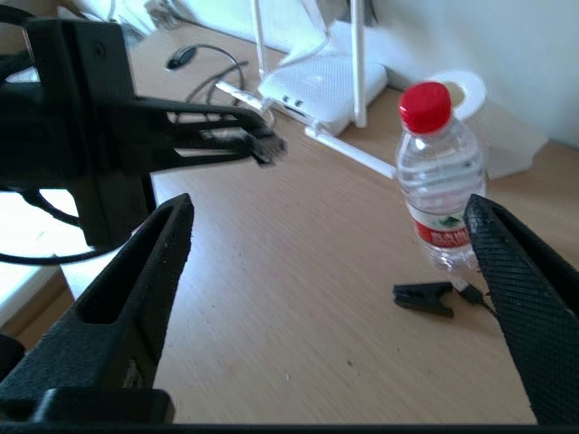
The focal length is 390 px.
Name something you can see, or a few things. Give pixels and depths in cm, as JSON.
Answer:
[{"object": "router", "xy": [327, 85], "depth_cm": 56.4}]

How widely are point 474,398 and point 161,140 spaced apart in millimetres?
317

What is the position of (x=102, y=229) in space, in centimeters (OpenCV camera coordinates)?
(-10.3, 0.7, 21.7)

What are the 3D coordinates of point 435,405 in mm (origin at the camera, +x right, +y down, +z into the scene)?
(126, 162, 330)

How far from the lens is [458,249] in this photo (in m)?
0.336

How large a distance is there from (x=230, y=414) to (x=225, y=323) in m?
0.102

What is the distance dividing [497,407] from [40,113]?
1.234 ft

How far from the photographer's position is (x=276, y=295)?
0.459m

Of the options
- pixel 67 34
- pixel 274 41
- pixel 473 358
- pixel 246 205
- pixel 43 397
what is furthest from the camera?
pixel 274 41

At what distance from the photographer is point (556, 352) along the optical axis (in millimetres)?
76

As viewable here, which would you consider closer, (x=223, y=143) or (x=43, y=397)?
(x=43, y=397)

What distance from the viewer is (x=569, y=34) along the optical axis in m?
0.345

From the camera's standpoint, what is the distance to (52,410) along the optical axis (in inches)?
2.23

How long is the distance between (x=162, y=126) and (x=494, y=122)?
0.344 meters

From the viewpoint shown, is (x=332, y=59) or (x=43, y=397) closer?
(x=43, y=397)

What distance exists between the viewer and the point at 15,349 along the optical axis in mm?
517

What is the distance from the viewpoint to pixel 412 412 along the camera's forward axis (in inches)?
13.19

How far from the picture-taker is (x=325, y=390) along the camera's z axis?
37.8 centimetres
